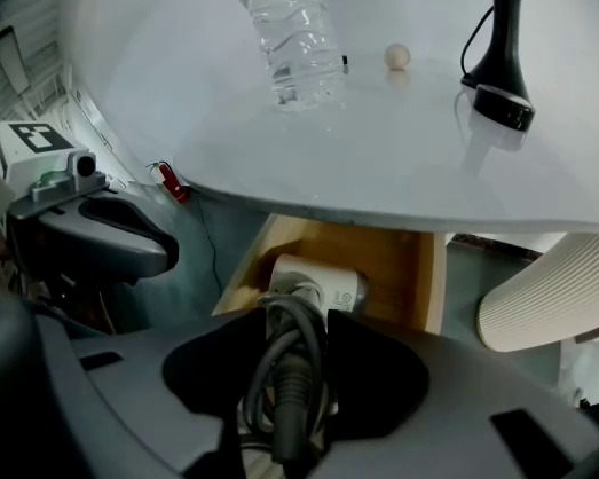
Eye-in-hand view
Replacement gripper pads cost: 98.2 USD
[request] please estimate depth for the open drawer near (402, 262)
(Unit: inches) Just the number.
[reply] 9.8
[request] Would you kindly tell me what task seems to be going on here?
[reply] The gripper seems to be putting a white item with a bundled dark cord into a drawer, or taking it out.
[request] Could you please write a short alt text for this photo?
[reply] A gripper holds a bundled cord and a white object over an open wooden drawer beneath a glossy white tabletop.
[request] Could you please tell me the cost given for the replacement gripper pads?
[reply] The replacement gripper pads cost 98.2 USD.
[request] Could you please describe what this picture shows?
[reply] A gripper holds a bundled dark cord by a white object at an open wooden drawer, under a white table with a clear plastic bottle, a small round ball and a black object on it, while a red fire extinguisher stands in the background.
